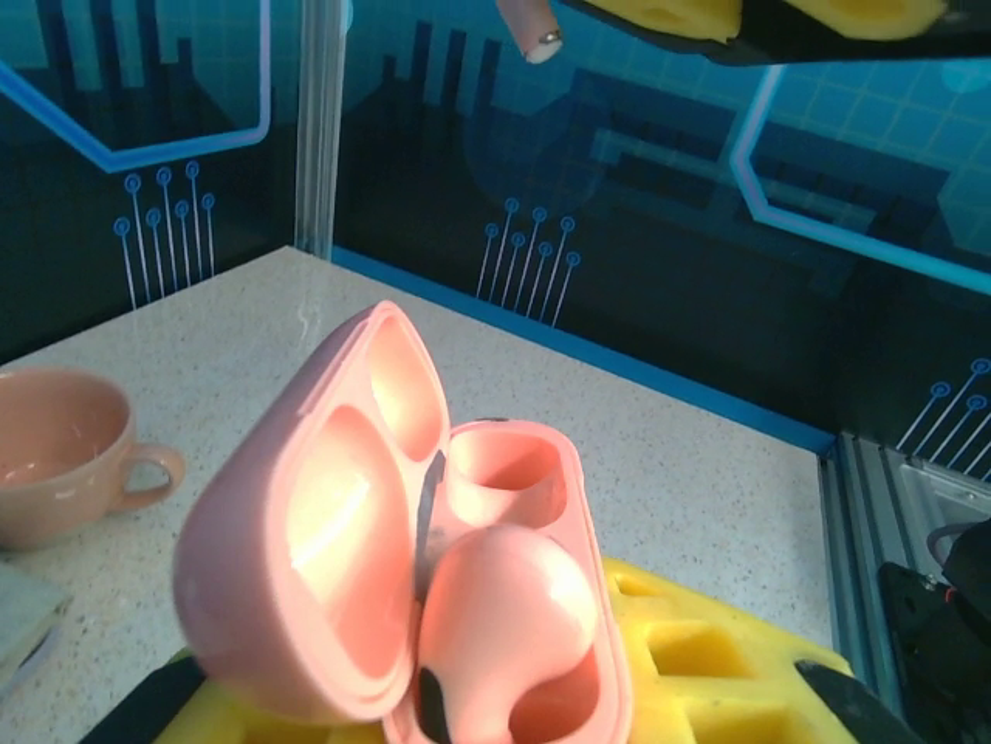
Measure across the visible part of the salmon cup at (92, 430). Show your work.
Real size ≈ 10.0 cm
Endpoints: (92, 374), (92, 521)
Apparent size = 521 - 374 = 147 px
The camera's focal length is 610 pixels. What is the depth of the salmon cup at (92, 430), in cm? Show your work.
Distance = focal length * real size / apparent size = 610 * 10.0 / 147 = 41.5 cm
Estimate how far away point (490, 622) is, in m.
0.048
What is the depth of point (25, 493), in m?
0.331
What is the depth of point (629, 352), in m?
0.763
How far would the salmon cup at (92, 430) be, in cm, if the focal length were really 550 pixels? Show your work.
Distance = focal length * real size / apparent size = 550 * 10.0 / 147 = 37.4 cm
